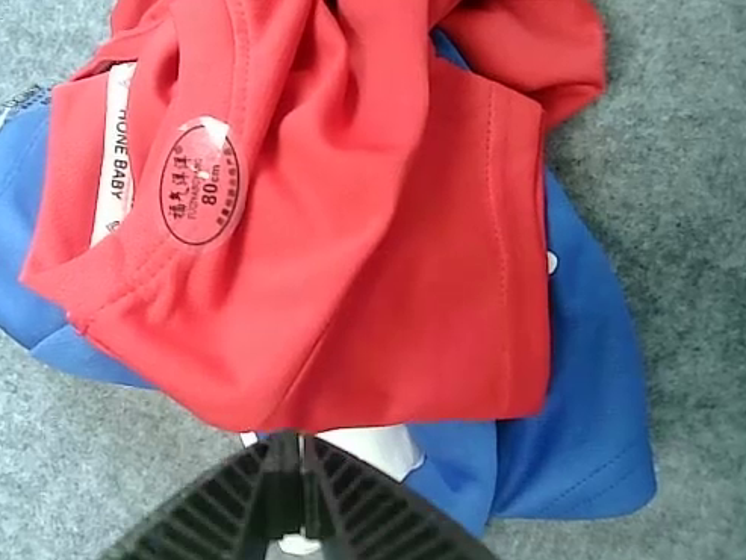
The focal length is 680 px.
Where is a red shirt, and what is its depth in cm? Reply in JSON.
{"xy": [342, 194], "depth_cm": 18.0}
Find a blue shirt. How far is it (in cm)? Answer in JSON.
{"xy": [569, 423], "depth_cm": 23.1}
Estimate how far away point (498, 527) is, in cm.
26.9
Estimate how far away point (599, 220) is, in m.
0.262
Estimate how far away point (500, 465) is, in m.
0.237
